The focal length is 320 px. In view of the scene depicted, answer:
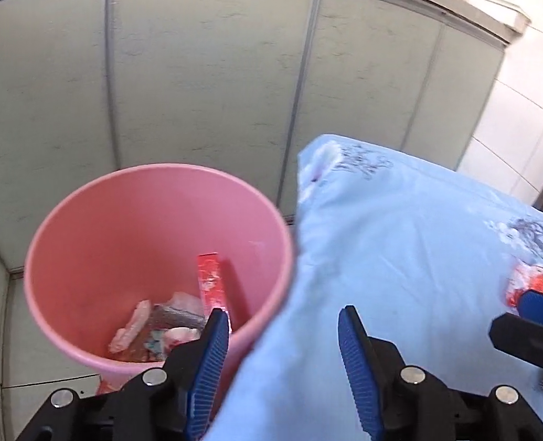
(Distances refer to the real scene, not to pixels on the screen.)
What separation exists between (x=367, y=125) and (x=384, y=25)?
0.283m

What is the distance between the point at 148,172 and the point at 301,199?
0.597 ft

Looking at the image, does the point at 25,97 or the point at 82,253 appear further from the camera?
the point at 25,97

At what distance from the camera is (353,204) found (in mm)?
320

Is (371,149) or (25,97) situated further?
(25,97)

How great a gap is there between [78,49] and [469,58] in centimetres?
102.5

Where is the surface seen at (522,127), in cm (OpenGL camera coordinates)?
(85.0, 33.3, -82.4)

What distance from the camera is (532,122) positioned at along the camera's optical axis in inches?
30.83

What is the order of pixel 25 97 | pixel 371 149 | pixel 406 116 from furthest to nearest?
1. pixel 406 116
2. pixel 25 97
3. pixel 371 149

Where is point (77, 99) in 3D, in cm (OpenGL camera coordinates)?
(-36.3, 22.9, -49.7)

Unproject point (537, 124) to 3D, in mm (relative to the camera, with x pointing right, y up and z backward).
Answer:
(874, 334, -768)

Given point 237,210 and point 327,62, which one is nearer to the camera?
point 237,210

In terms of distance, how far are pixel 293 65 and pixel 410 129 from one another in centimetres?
46.1

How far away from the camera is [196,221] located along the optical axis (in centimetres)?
35.2

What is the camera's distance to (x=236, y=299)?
1.222ft

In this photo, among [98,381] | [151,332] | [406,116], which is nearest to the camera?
[151,332]

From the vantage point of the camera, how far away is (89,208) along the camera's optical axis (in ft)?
0.949

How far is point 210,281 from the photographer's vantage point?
337 mm

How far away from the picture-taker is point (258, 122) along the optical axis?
70.1 cm

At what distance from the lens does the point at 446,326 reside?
229 millimetres

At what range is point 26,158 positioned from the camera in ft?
1.681

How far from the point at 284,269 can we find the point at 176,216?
16.8cm

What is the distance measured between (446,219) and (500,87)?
0.934 meters
